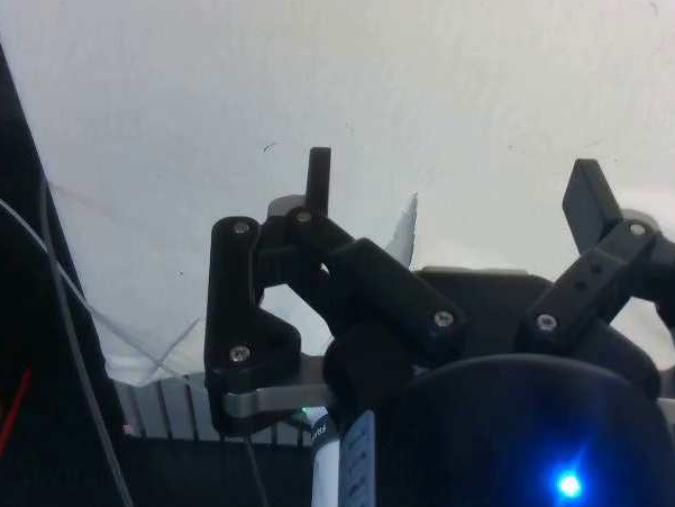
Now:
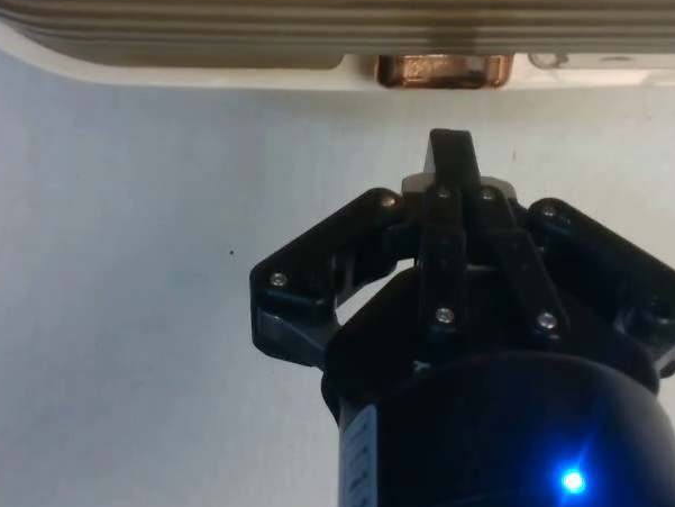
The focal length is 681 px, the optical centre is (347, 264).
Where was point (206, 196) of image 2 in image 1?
out of view
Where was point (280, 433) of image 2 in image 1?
[267, 66]
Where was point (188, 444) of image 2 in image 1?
[198, 82]
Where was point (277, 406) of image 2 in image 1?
[260, 42]
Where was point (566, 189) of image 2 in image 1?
out of view
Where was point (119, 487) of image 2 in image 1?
[156, 123]
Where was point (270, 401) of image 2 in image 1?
[253, 38]
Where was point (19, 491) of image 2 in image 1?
[85, 133]
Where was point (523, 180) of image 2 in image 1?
out of view
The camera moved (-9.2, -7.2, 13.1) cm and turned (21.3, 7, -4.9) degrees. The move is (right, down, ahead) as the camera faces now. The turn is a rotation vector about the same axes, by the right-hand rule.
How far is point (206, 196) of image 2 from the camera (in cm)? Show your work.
Match in image 1: out of view, so can't triangulate
Depth ≈ 40.9 cm
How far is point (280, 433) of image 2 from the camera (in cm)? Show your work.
Match in image 1: (267, 66)
Lens distortion: small
Without the rotation = (267, 66) rotated by (-21.3, -7, 4.9) degrees = (191, 314)
Parallax in y = 314 - 433 = -119 px
Pixels from centre = 314 - 264 = 50 px
Depth = (focal length · move down - pixels from centre · move ahead) / parallax = (681 · (-7.2) - 50 · 13.1) / (-119) = (-4903.2 - 655) / (-119) = -5558.2 / (-119) = 46.7 cm
